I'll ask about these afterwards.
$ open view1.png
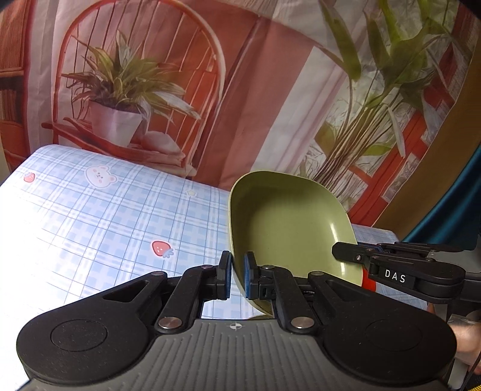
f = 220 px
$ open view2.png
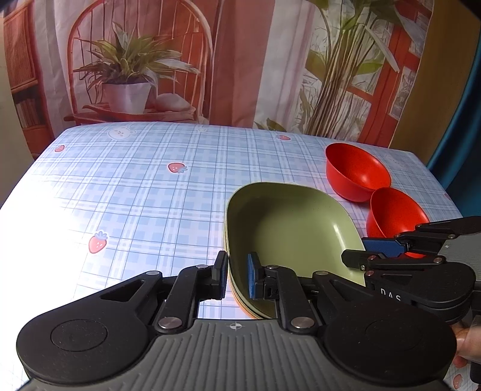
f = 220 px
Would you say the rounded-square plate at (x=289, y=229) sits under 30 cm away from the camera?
yep

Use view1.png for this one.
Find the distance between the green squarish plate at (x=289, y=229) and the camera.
around 21.9 cm

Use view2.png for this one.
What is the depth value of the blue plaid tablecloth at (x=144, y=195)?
around 28.2 cm

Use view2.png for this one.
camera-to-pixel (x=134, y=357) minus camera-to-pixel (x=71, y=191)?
around -23.0 cm

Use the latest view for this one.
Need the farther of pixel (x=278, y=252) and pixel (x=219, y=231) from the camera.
pixel (x=219, y=231)

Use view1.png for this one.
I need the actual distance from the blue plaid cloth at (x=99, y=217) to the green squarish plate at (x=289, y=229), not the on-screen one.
around 25.2 cm

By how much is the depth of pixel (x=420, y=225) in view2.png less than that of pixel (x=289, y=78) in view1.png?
19.5 cm

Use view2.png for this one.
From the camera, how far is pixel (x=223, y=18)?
around 34.9 cm

